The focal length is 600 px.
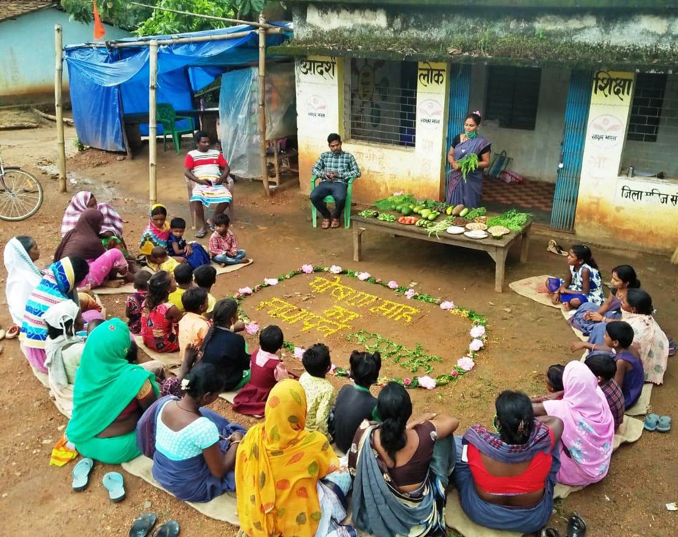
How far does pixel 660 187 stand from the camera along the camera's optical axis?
26.8 feet

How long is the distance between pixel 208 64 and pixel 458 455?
32.4 ft

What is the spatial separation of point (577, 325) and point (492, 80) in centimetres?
643

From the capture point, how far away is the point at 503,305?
725 cm

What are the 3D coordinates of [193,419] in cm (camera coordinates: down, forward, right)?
(99, 395, -95)

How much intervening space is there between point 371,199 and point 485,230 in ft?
10.9

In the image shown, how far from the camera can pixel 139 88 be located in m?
14.5

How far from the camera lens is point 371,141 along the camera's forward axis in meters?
10.9

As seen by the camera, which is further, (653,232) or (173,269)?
(653,232)

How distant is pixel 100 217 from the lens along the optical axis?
7.58 m

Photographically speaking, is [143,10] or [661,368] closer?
[661,368]

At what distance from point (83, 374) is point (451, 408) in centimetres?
310

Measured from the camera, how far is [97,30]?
406 inches

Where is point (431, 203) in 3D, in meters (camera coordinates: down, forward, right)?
(-0.93, 8.61, 1.33)

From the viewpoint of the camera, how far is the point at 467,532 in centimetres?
398

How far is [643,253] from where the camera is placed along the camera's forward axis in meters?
8.50

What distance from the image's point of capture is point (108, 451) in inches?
181

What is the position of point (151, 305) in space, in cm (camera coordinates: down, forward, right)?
(36, 592, -185)

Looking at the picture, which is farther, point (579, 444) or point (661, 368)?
point (661, 368)

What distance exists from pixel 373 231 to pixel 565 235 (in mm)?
2903

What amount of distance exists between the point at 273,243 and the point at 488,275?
11.0 feet

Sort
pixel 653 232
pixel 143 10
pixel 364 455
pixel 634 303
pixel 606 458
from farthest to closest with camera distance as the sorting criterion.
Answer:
pixel 143 10
pixel 653 232
pixel 634 303
pixel 606 458
pixel 364 455

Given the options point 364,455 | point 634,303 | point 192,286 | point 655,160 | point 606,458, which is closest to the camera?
point 364,455
